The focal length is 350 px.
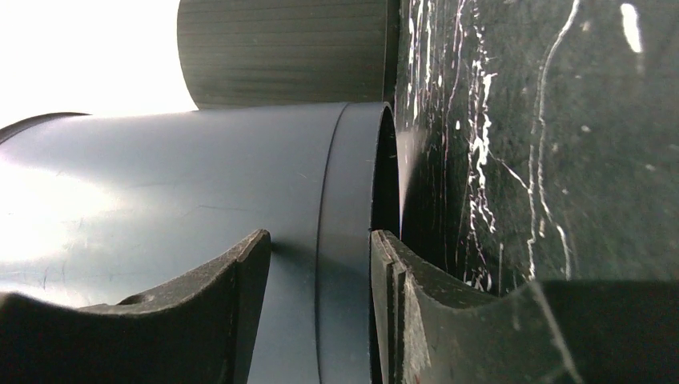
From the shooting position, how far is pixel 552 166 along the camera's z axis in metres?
0.087

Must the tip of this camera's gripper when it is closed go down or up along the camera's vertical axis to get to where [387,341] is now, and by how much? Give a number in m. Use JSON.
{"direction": "down", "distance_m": 0.030}

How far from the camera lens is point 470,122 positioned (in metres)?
0.149

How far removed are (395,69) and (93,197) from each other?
342 mm

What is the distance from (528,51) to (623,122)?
0.148 feet

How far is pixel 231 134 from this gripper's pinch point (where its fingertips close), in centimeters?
6.9

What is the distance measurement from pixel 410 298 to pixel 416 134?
0.682 feet

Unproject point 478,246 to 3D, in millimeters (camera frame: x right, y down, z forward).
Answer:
(55, 20, 136)

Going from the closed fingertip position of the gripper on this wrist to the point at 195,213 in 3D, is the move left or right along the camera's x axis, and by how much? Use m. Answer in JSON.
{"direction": "left", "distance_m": 0.054}

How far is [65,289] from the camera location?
15.1 centimetres

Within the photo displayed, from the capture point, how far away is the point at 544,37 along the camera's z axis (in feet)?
0.300

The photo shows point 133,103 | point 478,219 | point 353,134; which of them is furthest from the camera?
point 133,103

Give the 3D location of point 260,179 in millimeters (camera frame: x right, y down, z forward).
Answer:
(-35, -7, 153)

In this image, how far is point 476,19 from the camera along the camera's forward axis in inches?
5.61

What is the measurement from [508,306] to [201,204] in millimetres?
136

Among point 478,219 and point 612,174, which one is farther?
point 478,219

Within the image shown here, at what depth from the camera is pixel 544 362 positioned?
3.7 cm

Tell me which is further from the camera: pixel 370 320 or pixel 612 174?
pixel 370 320

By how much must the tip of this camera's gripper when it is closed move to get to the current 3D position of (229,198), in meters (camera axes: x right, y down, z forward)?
(-0.040, -0.016, 0.001)

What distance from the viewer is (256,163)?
15.7 centimetres

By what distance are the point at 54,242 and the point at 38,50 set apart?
82.1 cm

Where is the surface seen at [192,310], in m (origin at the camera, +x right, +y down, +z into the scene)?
(-0.030, 0.023, 0.070)

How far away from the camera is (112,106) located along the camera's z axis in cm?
75.1

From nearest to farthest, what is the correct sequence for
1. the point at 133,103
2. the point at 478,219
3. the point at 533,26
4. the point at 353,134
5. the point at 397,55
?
the point at 533,26 → the point at 478,219 → the point at 353,134 → the point at 397,55 → the point at 133,103

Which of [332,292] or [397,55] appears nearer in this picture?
[332,292]

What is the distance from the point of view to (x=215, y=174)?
0.156m

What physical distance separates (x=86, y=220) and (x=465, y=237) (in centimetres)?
17.0
